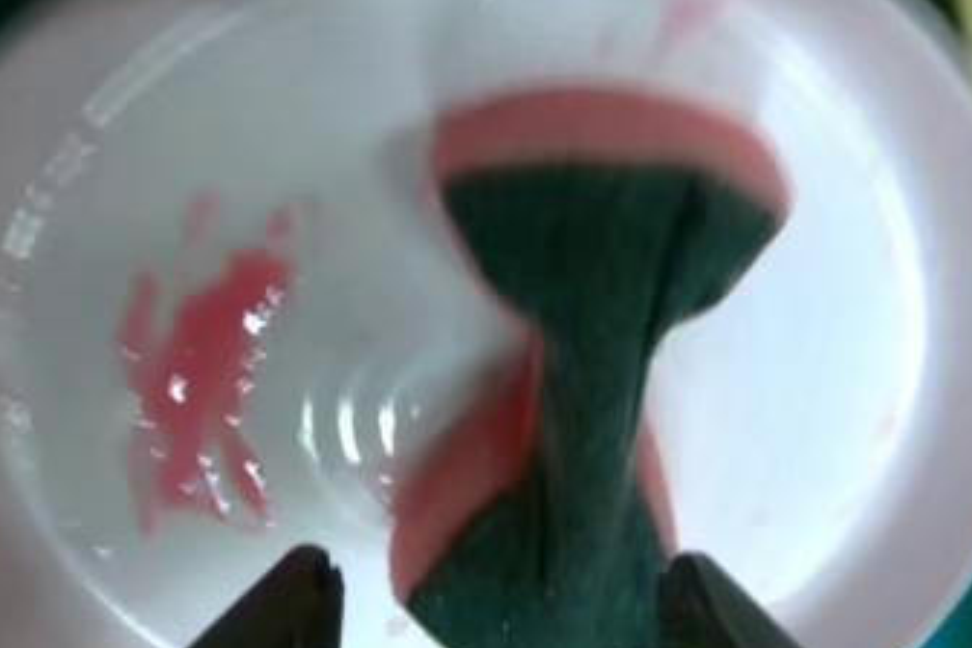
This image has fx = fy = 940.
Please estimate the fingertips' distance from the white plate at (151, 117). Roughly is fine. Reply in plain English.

The distance separating the white plate from the fingertips is 8 cm.

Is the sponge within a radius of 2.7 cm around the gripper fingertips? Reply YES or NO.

NO

